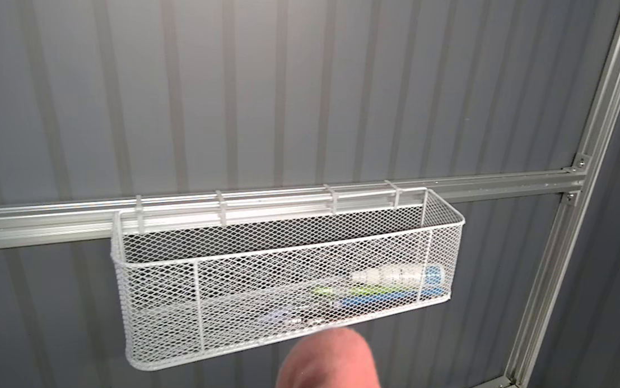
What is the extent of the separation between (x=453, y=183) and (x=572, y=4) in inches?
11.66

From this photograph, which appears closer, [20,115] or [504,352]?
[20,115]

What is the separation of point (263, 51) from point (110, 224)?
9.33 inches

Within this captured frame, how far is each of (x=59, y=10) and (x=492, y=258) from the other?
703mm

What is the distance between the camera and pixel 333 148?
49.2 centimetres

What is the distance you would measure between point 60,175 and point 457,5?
1.614 feet

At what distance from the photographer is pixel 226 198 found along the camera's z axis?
17.60 inches

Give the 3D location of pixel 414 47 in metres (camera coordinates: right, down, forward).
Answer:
(0.133, -0.169, 0.490)

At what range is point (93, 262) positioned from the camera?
1.394 ft

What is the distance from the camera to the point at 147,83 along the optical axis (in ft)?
1.294

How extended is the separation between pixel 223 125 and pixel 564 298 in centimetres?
74.6

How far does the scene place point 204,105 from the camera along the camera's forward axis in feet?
1.378

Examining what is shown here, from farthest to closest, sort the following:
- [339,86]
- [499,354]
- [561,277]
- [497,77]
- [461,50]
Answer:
[499,354], [561,277], [497,77], [461,50], [339,86]

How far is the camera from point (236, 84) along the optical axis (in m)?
0.426

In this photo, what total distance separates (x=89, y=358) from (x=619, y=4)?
0.900 metres

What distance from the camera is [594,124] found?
2.158ft

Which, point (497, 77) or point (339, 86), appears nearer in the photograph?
point (339, 86)

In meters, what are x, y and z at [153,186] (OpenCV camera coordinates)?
(-0.170, -0.004, 0.427)

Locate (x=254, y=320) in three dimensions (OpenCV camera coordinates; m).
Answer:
(-0.059, 0.131, 0.402)

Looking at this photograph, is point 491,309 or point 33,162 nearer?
point 33,162

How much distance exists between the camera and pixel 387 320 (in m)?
0.634

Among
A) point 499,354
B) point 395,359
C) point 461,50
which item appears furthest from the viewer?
point 499,354

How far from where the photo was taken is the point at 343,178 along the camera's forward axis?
0.512 m
